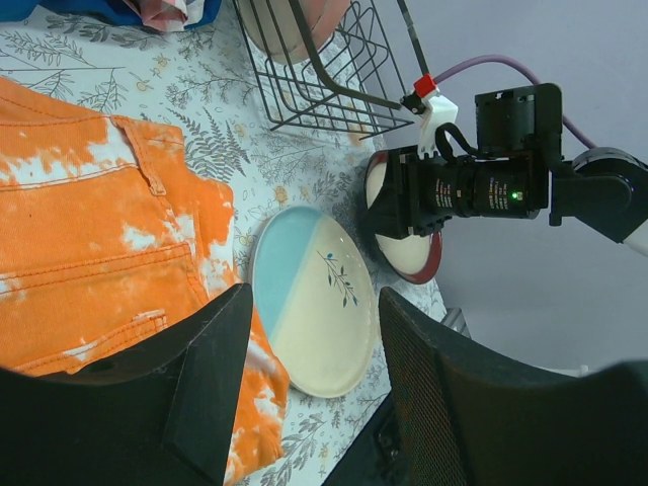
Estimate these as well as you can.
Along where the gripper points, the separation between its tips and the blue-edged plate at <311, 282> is 16.5 centimetres.
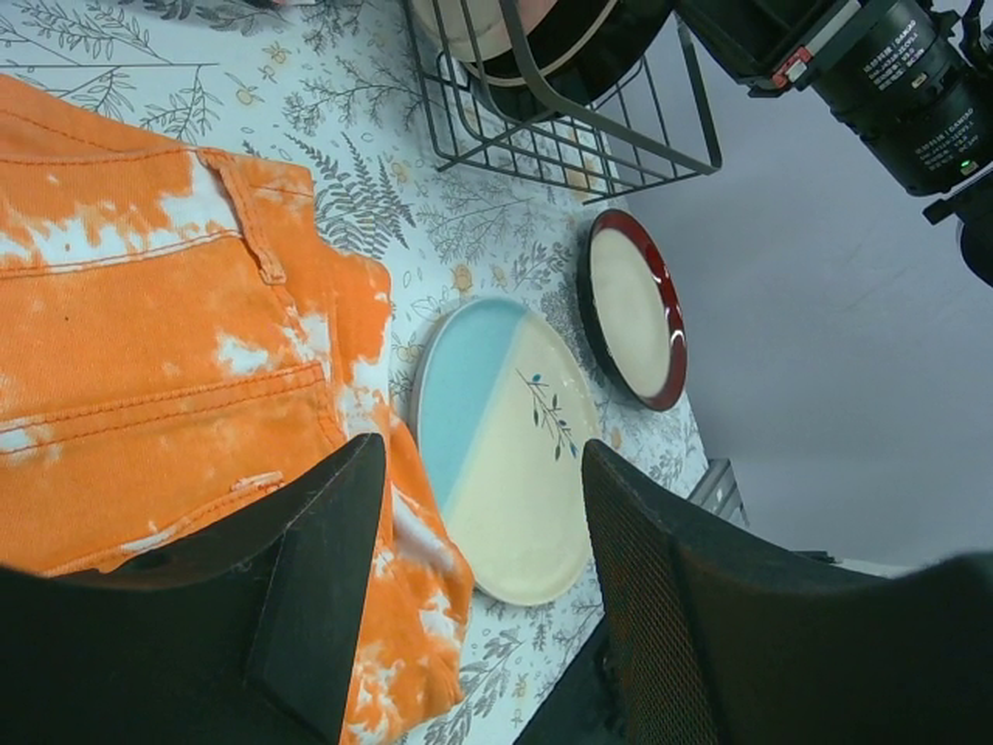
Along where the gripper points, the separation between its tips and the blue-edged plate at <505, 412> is 16.7 centimetres.
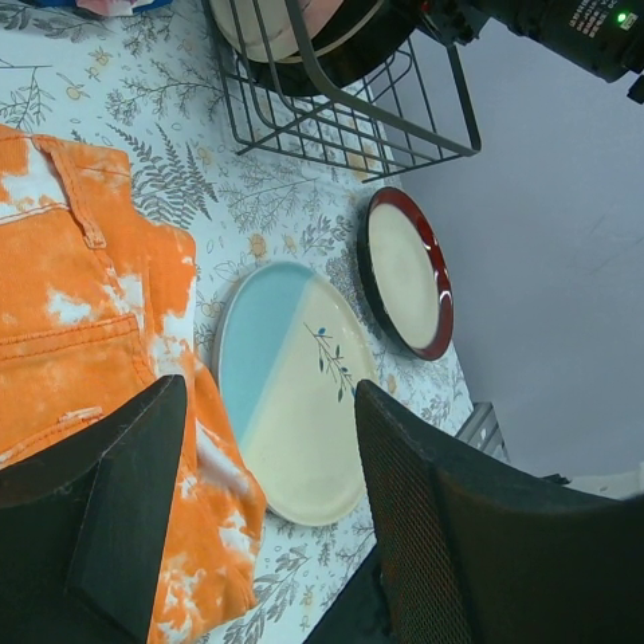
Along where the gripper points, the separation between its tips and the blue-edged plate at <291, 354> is 16.9 centimetres.
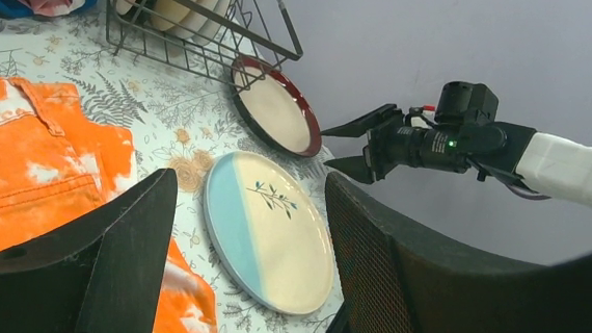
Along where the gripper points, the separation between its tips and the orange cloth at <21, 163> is 8.1 centimetres.
